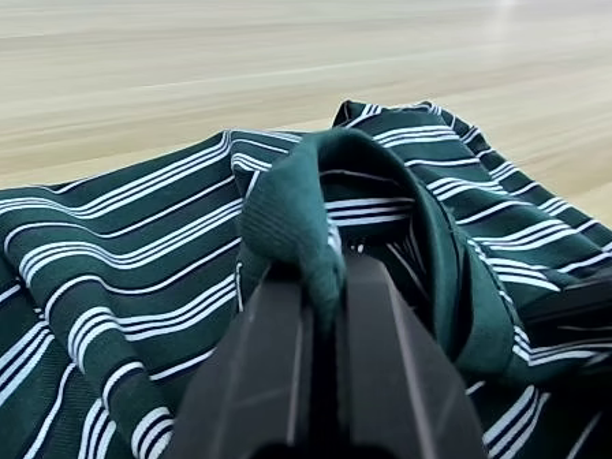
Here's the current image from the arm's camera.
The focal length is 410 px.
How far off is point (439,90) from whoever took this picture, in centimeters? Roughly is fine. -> Close to 31 cm.
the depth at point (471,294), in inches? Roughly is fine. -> It's 5 in away.
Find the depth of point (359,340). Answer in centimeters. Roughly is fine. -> Depth: 7 cm.
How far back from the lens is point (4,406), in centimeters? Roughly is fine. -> About 12 cm from the camera.
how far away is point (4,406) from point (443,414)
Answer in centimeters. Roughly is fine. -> 12 cm or so.
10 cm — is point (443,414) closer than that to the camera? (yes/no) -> Yes.
